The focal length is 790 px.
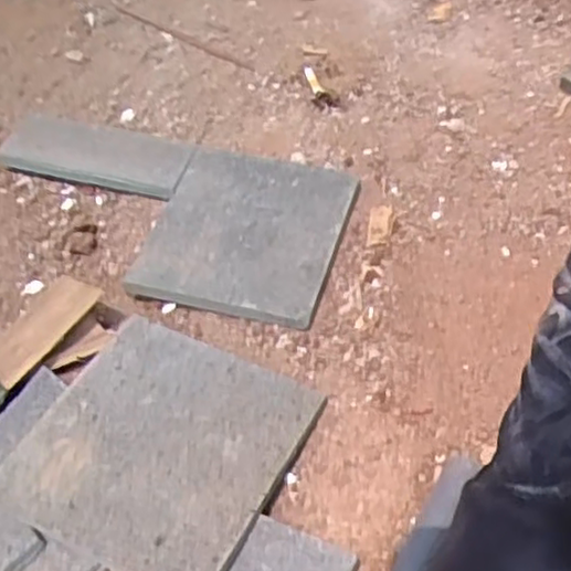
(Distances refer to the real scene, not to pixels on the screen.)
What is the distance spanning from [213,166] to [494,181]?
22.8cm

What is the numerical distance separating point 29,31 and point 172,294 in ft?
1.27

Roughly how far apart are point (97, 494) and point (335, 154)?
34.5cm

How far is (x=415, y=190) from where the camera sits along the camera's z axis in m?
0.64

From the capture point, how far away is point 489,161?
654mm

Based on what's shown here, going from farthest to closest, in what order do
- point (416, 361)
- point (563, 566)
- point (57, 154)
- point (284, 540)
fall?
1. point (57, 154)
2. point (416, 361)
3. point (284, 540)
4. point (563, 566)

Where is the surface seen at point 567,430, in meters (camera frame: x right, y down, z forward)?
(0.094, 0.048, 0.257)

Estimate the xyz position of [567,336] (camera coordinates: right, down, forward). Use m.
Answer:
(0.100, 0.018, 0.275)

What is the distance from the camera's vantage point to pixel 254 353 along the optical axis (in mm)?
551

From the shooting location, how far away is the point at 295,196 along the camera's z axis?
0.62 meters

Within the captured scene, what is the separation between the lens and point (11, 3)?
0.84 metres

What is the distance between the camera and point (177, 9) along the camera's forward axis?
2.709ft

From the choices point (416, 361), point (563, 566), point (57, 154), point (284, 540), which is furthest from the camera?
point (57, 154)

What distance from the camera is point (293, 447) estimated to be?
19.06 inches

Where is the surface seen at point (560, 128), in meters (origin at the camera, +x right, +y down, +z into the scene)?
(0.232, -0.132, 0.663)

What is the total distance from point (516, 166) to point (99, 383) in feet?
1.23

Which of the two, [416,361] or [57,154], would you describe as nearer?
[416,361]

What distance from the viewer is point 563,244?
0.58m

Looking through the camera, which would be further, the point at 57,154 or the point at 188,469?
the point at 57,154

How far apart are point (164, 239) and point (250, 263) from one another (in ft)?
0.23

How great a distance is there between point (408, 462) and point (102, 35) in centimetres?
54.0

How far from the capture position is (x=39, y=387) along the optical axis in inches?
20.40

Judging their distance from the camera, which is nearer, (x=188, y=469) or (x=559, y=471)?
(x=559, y=471)
